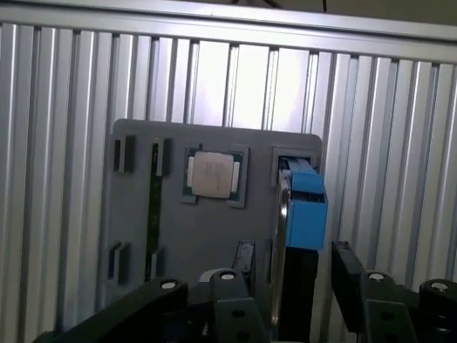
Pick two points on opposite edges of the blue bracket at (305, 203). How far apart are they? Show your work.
Physical span: about 2.1 cm
Opposite edges: (290, 204), (327, 203)
Span in the image = sqrt((327 - 290)^2 + (204 - 203)^2) = 37 px
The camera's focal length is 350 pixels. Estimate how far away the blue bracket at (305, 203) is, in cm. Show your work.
Depth = focal length * physical span / span in the image = 350 * 2.1 / 37 = 19.9 cm
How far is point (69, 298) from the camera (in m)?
0.354
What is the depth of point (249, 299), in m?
0.100
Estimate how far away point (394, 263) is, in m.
0.344
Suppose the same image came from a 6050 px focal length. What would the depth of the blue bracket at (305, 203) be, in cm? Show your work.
Depth = focal length * physical span / span in the image = 6050 * 2.1 / 37 = 343.4 cm
